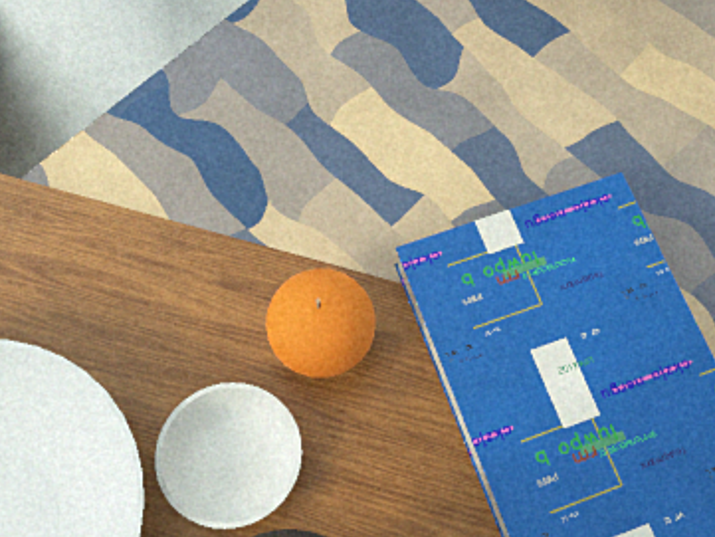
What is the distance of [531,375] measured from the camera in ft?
2.025

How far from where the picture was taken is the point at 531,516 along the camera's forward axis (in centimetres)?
58.9

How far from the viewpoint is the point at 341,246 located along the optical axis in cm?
67.9

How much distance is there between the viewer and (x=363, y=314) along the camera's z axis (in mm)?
611
